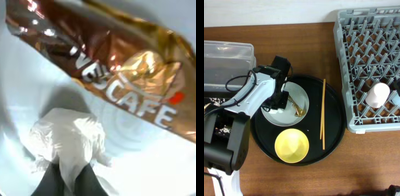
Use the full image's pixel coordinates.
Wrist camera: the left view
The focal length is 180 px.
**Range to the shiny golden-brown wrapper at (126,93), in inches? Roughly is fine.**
4 inches

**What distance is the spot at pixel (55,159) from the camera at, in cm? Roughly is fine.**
8 centimetres

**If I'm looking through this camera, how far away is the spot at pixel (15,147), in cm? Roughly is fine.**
11 centimetres

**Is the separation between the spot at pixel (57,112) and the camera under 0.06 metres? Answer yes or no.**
no

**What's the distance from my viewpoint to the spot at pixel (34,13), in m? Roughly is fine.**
0.08 metres

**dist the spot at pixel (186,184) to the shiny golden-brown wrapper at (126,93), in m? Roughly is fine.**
0.09 metres

